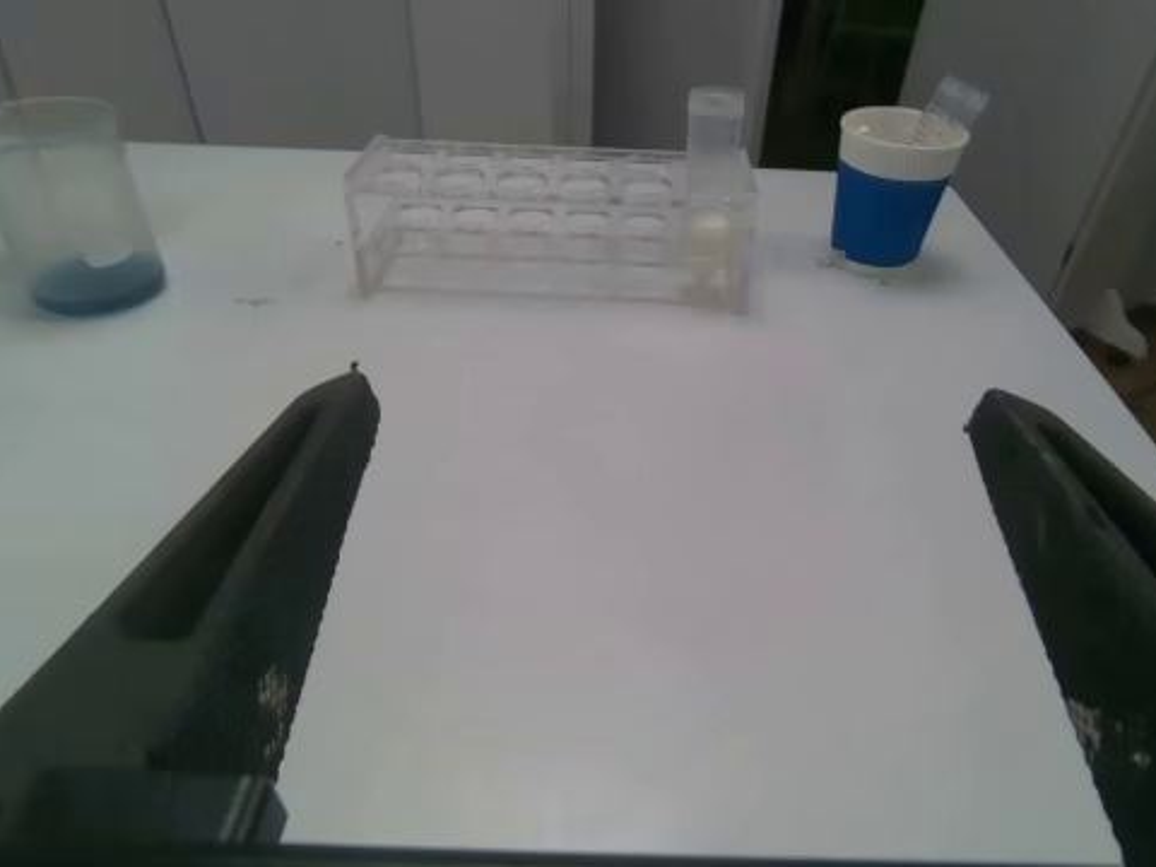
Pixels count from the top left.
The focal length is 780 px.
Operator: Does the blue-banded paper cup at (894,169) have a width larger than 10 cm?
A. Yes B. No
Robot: B
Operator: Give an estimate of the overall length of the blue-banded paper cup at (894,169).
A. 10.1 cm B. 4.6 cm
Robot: A
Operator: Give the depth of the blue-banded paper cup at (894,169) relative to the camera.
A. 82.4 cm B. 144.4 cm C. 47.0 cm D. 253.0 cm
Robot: C
